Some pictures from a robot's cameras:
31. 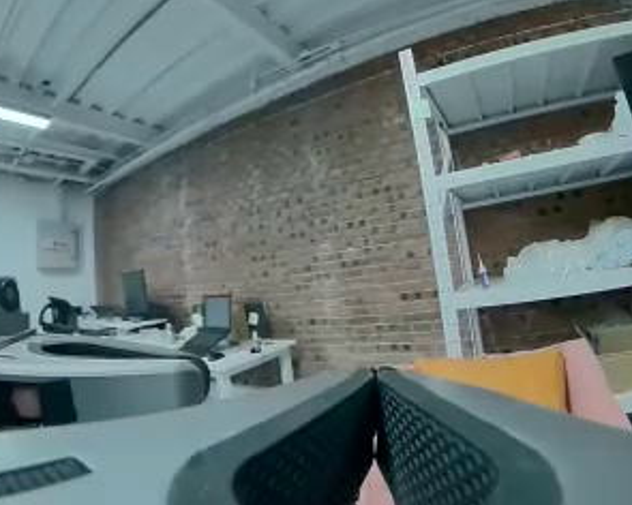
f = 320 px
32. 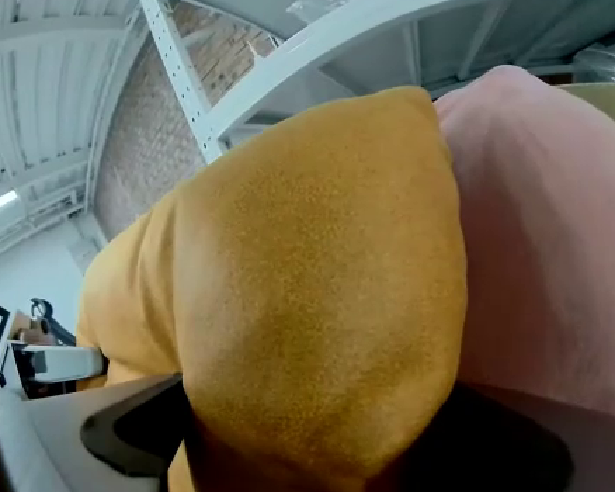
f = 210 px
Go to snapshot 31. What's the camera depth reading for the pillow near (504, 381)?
Approximately 0.70 m

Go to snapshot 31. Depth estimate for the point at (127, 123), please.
Approximately 3.03 m

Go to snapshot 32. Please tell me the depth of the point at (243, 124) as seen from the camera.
Approximately 0.36 m

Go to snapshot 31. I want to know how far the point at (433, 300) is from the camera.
Approximately 1.70 m

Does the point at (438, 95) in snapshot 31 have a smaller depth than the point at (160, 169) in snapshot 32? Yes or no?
Yes

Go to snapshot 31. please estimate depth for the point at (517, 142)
Approximately 1.40 m

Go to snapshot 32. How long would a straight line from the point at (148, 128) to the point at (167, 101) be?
Approximately 0.37 m

